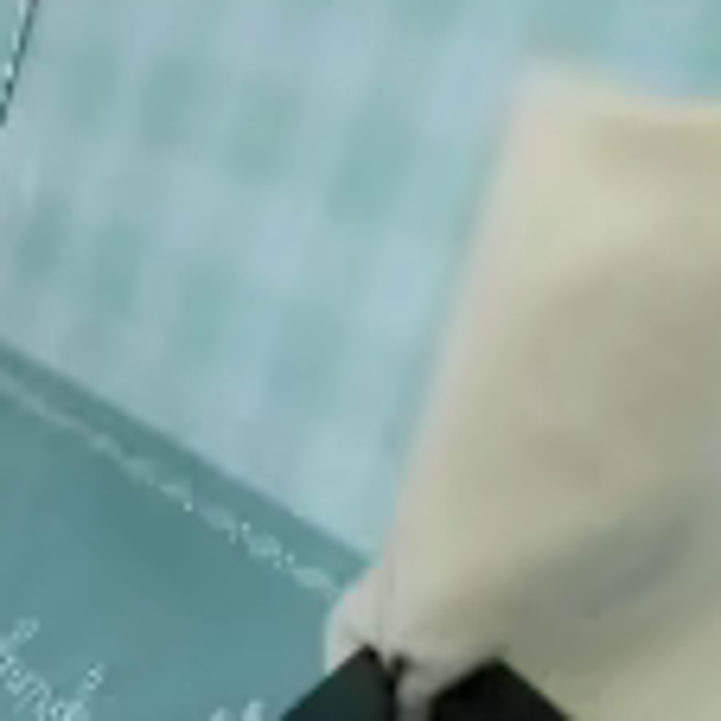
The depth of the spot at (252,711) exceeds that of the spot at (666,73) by 0.099 m.
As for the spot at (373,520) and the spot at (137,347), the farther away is the spot at (137,347).
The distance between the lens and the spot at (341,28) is 0.603 m.
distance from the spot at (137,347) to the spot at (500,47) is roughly 0.232 m
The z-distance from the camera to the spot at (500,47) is 0.529 m.
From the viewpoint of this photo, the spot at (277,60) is 0.630 m away.
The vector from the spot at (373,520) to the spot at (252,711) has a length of 0.096 m.
